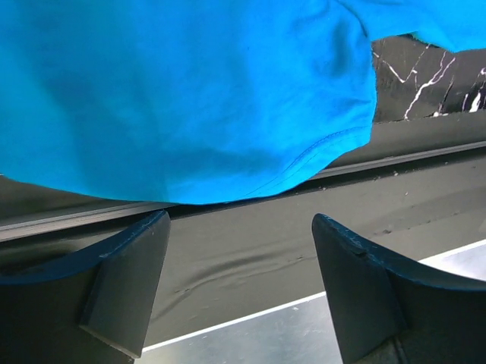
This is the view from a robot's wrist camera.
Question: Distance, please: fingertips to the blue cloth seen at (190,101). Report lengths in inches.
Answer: 2.5 inches

